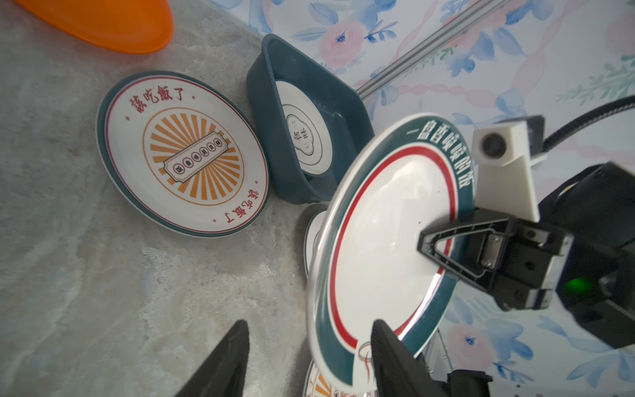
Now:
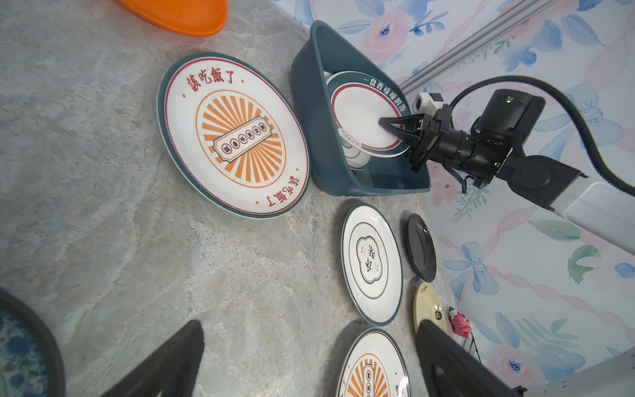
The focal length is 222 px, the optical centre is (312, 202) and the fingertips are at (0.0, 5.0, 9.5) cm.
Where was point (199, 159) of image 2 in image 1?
[147, 183]
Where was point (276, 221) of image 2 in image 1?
[236, 236]
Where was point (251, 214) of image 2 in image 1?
[208, 233]
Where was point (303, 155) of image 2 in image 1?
[262, 167]
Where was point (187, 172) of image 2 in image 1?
[134, 199]
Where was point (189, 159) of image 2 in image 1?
[136, 184]
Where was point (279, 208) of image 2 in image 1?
[238, 223]
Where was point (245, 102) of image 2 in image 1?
[197, 118]
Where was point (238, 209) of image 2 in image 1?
[193, 230]
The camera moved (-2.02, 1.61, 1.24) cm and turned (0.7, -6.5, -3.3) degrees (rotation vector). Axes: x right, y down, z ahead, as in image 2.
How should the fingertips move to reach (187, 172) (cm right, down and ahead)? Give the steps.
Same point in image 1: (134, 199)
Lens distortion: small, but non-square pixels can throw off triangulation
Estimated depth ≈ 19.2 cm
Right of the camera ≈ -10.8 cm
Down from the camera ≈ -2.4 cm
From the fingertips = (right, down, depth) - fingertips = (-10.8, -2.4, 19.2) - (0.0, 5.0, 9.5) = (-10.8, -7.4, 9.7) cm
Between the fingers? no
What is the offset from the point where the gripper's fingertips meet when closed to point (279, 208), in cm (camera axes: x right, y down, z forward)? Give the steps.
Same point in image 1: (238, 223)
Lens distortion: small
Without the rotation = (238, 223) rotated by (-0.7, 6.5, 3.3) degrees = (264, 222)
Parallax in x = 264 - 279 = -15 px
Pixels from centre = 264 - 312 = -48 px
Depth = (focal length · move right - pixels from centre · move ahead) / parallax = (222 · (-2.02) - (-48) · 1.24) / (-15) = (-448.44 - (-59.52)) / (-15) = -388.92 / (-15) = 25.9 cm
Right of the camera = (x - centre x) · depth / focal length = (279 - 312) · 25.9 / 222 = -3.8 cm
Down from the camera = (y - centre y) · depth / focal length = (208 - 202) · 25.9 / 222 = 0.7 cm
From the fingertips = (right, down, depth) - fingertips = (-3.8, 0.7, 25.9) - (0.0, 5.0, 9.5) = (-3.8, -4.3, 16.4) cm
Between the fingers? no
